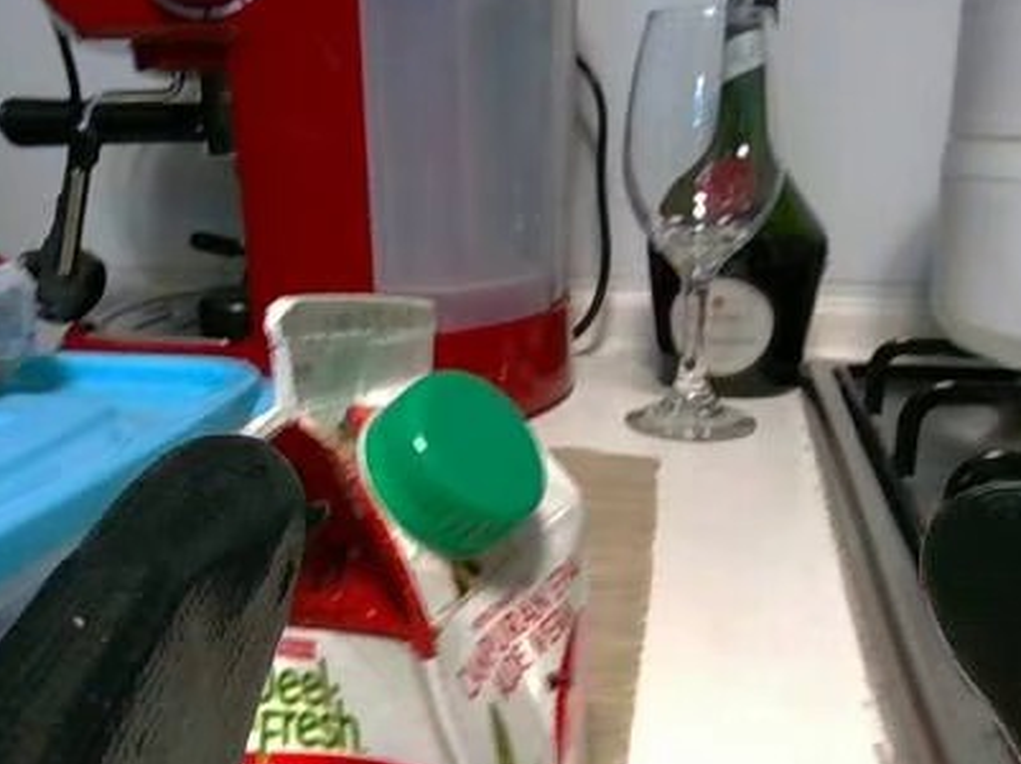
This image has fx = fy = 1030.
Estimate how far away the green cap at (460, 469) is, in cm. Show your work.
Physical span ≈ 2.6 cm
Endpoints: (397, 398), (514, 529)
Span in pixels = sqrt((514 - 397)^2 + (529 - 398)^2) = 176 px
Depth = focal length * physical span / span in pixels = 1030 * 2.6 / 176 = 15.2 cm
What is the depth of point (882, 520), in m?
0.348
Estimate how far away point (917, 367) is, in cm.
49.8
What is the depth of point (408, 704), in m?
0.145
